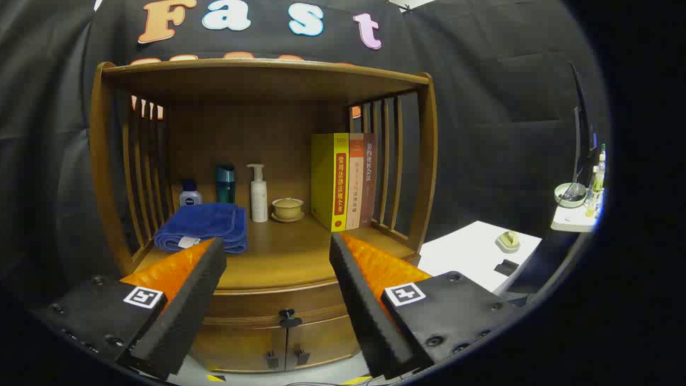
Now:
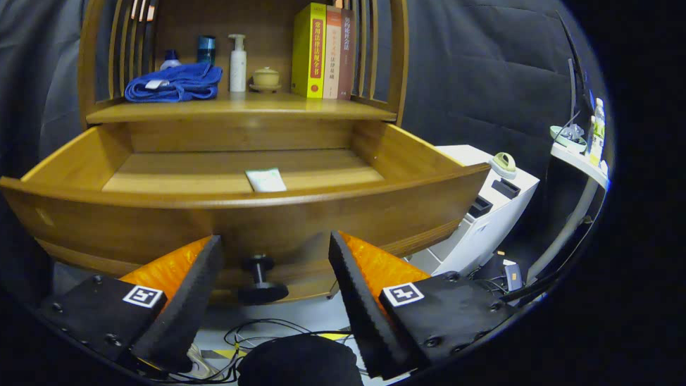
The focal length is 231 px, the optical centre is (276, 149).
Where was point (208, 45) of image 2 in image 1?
[227, 178]
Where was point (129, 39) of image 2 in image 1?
[144, 172]
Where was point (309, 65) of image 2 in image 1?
[333, 203]
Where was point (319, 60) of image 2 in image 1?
[342, 197]
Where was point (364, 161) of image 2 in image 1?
hidden
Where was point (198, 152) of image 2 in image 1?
hidden
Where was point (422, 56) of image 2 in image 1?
hidden
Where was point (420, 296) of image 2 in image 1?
on the gripper
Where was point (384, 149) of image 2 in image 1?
hidden
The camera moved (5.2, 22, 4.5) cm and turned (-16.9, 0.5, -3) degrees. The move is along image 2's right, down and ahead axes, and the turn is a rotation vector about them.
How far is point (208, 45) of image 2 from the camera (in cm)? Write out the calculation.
In image 1: (227, 178)
Lens distortion: too large to triangulate
Depth by eye ≈ 54.9 cm
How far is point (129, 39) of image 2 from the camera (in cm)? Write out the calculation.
In image 1: (144, 172)
Lens distortion: too large to triangulate
Depth by eye ≈ 39.7 cm
